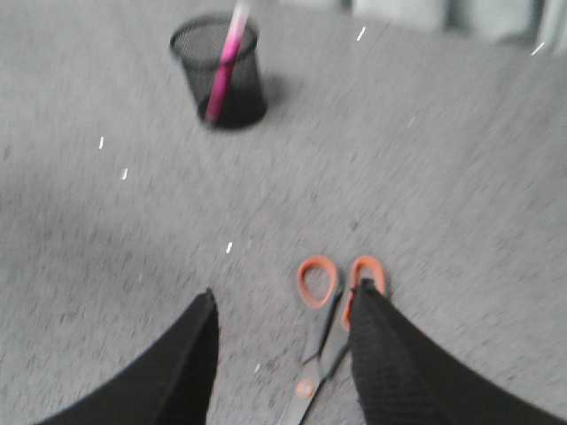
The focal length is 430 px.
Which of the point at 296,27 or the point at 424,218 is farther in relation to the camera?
the point at 296,27

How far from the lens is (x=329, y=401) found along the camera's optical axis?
0.305 metres

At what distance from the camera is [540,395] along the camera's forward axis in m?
0.296

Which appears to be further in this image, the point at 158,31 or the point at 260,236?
the point at 158,31

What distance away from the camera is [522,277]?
347 mm

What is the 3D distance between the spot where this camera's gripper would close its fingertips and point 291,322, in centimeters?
23.3

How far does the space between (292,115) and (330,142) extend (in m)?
0.059

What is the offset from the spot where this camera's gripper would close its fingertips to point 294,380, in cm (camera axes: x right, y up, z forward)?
(0.5, -9.6, 19.9)

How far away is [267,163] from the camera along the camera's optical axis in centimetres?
44.4

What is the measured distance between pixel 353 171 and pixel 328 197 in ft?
0.135

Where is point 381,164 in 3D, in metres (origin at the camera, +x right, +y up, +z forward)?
(0.094, 0.039, 0.430)

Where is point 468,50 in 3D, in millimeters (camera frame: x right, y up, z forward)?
(217, 184, 524)

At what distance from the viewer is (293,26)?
590 mm

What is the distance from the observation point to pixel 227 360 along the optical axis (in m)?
0.328

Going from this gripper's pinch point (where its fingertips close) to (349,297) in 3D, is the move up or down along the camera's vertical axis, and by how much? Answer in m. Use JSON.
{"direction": "down", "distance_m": 0.042}

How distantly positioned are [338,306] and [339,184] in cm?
12.6

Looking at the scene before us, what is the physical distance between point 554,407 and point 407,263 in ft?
0.448

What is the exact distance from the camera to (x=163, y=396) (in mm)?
68

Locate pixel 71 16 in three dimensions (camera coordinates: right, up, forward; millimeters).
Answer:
(-325, 282, 660)

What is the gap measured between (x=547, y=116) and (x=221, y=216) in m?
0.345

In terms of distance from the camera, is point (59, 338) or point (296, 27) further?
point (296, 27)

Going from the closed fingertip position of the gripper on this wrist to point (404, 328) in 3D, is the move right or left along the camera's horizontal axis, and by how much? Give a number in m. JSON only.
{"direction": "right", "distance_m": 0.023}

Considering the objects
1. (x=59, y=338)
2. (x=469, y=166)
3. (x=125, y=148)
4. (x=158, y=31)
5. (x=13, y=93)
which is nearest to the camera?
(x=59, y=338)

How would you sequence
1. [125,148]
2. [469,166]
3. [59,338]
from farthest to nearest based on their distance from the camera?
[125,148]
[469,166]
[59,338]

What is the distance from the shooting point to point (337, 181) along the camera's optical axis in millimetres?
423

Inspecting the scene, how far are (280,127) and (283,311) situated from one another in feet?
0.692

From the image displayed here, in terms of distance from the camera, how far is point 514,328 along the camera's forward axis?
32.5 centimetres
